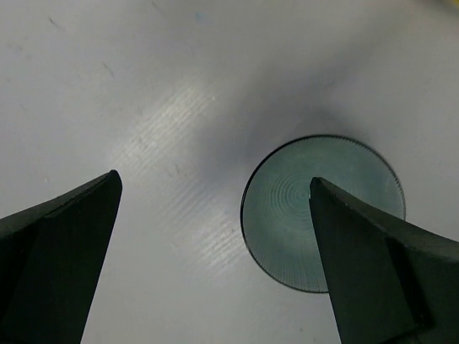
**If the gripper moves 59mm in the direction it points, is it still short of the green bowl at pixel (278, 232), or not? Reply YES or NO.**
NO

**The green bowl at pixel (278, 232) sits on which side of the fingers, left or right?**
Hmm, right.

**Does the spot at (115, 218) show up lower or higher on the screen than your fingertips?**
The spot at (115, 218) is lower in the image.

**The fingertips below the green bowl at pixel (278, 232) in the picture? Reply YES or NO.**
NO.

